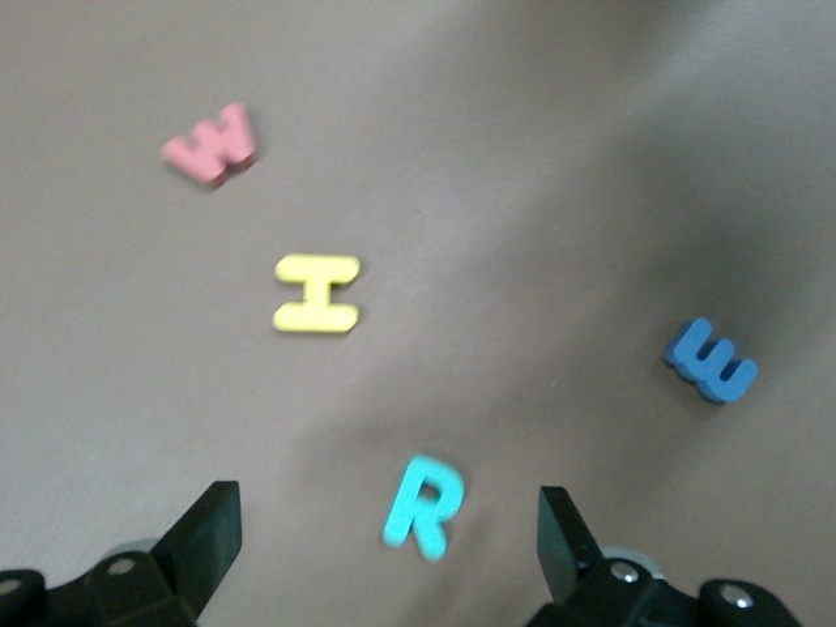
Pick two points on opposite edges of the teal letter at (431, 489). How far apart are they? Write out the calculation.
Actual size ≈ 3.0 cm
Edge pixels: (415, 535), (441, 462)
Size in the image = √((441 − 415)² + (535 − 462)²) = 77 px
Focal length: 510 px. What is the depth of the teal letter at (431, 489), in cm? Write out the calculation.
Depth = focal length × actual size ÷ size in the image = 510 × 3.0 ÷ 77 = 19.9 cm
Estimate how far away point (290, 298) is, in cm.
21.2
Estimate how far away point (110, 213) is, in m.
0.21
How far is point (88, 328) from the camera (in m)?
0.20
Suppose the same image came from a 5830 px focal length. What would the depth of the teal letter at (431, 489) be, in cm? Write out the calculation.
Depth = focal length × actual size ÷ size in the image = 5830 × 3.0 ÷ 77 = 227.1 cm
